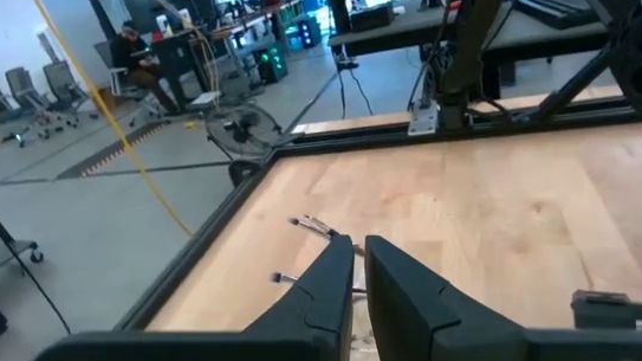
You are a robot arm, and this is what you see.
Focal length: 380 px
1. In this picture, how far from the camera is point x=214, y=256? Reply in plain English.
Roughly 58.5 centimeters from the viewpoint.
2. What's the range from the camera to point x=309, y=96? Reply in plain English.
Close to 392.9 centimeters.
3. Let me know the depth of point x=156, y=186. Reply in plain English.
301.9 centimeters, roughly.
4. Estimate, in the real 3D scene, the distance from point x=529, y=213 to point x=309, y=96. Reply in plain English.
~357.5 centimeters
5. What's the length of the vector from point x=50, y=278 to point x=156, y=186? Reply in plain English.
About 100.6 centimeters.
6. Quick one: point x=529, y=213 or point x=206, y=239, which is farther out from the camera? Reply in plain English.
Point x=206, y=239 is further.
7. More than 22 centimeters between the camera and point x=206, y=279? Answer yes or no.
yes
8. What depth would a depth sensor at the camera report for point x=50, y=278? Reply in plain English.
It's 221.5 centimeters away.
